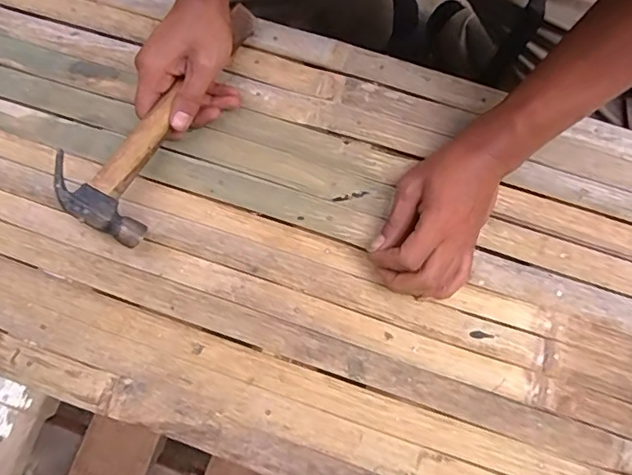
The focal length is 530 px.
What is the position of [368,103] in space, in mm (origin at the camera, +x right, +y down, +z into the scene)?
(49, -130, 501)

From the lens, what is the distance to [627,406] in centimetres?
45.9

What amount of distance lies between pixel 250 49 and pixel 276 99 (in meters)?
0.059

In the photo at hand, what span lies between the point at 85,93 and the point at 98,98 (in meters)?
0.014

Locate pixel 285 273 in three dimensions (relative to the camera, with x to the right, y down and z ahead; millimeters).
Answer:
(-28, 29, 474)

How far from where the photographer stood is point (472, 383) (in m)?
0.459

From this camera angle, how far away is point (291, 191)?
0.485 meters

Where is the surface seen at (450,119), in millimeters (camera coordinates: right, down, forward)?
(127, -114, 501)

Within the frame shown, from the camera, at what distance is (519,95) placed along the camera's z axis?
42.6 cm

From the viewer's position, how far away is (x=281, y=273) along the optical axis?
1.555ft

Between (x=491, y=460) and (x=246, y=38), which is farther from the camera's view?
(x=246, y=38)

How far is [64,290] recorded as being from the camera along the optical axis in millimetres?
462

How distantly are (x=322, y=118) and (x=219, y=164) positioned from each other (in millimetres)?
106

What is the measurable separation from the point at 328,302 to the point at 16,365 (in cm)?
26.5

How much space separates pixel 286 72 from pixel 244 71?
0.136ft

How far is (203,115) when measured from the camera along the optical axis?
47.5 cm

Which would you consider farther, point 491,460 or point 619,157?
point 619,157

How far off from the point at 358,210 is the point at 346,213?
11 mm

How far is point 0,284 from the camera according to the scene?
0.461m

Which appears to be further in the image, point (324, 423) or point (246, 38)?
point (246, 38)

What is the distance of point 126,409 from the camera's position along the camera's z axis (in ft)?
1.456
